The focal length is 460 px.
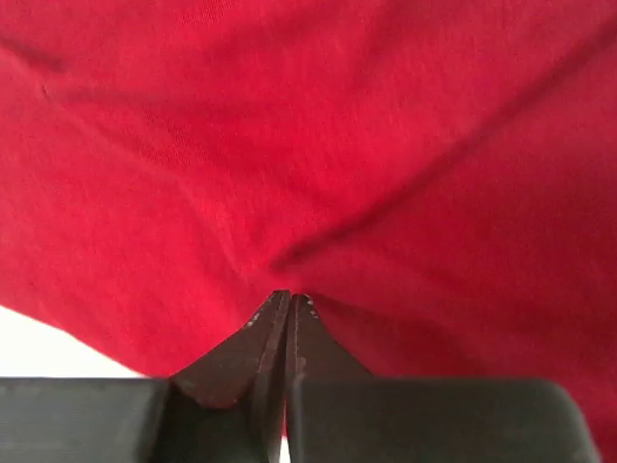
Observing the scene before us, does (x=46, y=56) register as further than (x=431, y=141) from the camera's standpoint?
Yes

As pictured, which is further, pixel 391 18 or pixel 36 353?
pixel 36 353

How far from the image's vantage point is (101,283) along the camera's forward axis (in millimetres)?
200

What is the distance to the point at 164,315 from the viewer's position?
0.189 meters

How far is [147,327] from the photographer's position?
19.5 centimetres

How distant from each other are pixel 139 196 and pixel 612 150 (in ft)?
0.515

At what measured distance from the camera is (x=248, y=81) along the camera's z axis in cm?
14.8

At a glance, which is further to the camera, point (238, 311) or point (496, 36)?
point (238, 311)

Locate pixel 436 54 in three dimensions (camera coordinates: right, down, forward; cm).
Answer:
(3.3, -4.6, 12.0)

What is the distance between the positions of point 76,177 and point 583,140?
18.5 centimetres

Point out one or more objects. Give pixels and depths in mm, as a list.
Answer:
- shirt (320, 120): 140 mm

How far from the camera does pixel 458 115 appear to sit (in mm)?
121

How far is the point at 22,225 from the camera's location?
0.216m

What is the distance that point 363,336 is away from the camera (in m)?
0.148

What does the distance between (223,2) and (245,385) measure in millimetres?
117

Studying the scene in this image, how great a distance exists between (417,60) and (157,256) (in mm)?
121

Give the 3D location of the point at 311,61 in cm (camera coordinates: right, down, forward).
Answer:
(0.1, -5.0, 13.7)

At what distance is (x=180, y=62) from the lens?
6.13 inches
